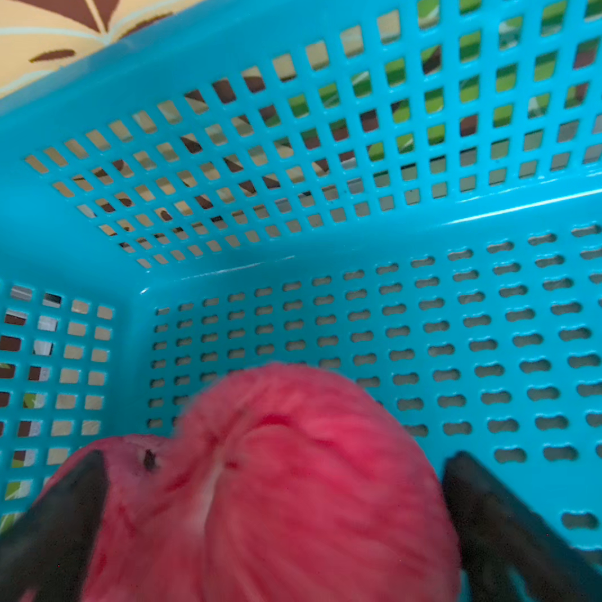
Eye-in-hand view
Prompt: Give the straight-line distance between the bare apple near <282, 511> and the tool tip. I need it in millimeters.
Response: The fingertips are 24 millimeters from the bare apple near <282, 511>.

